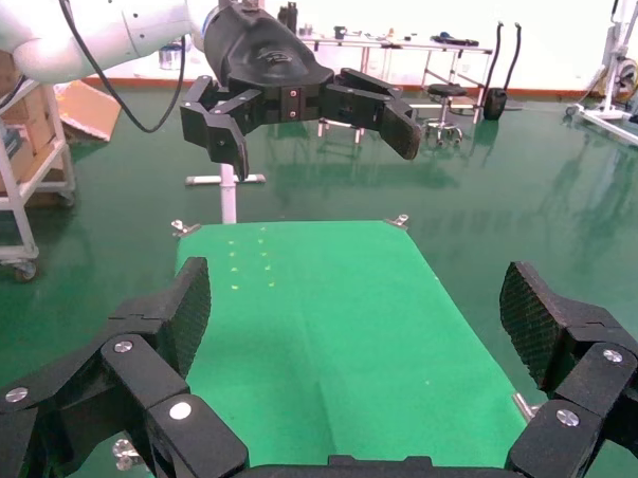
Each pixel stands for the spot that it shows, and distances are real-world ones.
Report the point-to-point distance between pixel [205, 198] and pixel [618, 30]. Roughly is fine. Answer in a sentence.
It comes to 443 centimetres.

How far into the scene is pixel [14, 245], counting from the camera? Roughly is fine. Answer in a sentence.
I'd estimate 277 centimetres.

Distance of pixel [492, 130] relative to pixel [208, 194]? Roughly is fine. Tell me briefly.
316 centimetres or so.

